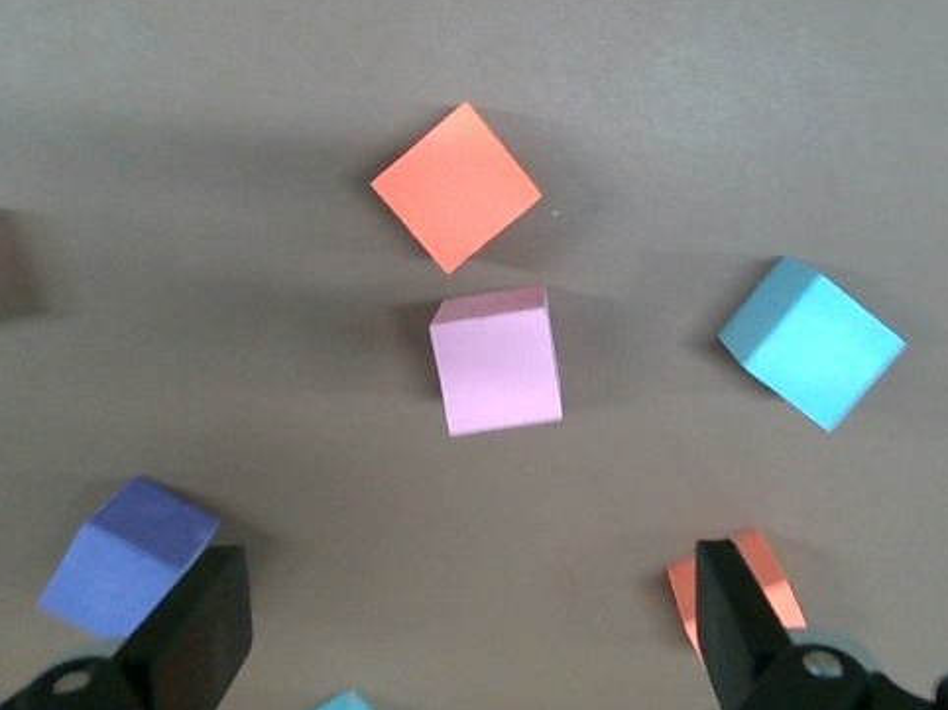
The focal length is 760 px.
If the photo were flipped horizontally, which side would the light blue block at (801, 335) be on, left or right? Format: JSON
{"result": "left"}
Pulling a string tight with the orange block at (455, 187) as the anchor and the light blue block at (801, 335) as the far end, which way does it stretch in the image, left or right? Format: JSON
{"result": "right"}
